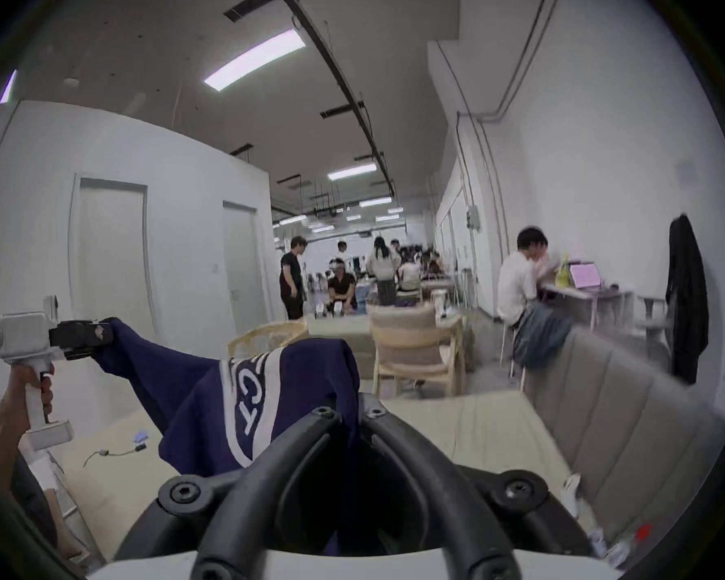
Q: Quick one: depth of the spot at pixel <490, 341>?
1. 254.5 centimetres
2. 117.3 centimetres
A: 1
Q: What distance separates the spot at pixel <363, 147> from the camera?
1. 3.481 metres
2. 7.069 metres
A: 2
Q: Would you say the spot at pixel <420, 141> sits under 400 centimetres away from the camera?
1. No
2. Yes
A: 1
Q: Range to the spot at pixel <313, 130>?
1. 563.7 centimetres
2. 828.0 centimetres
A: 1
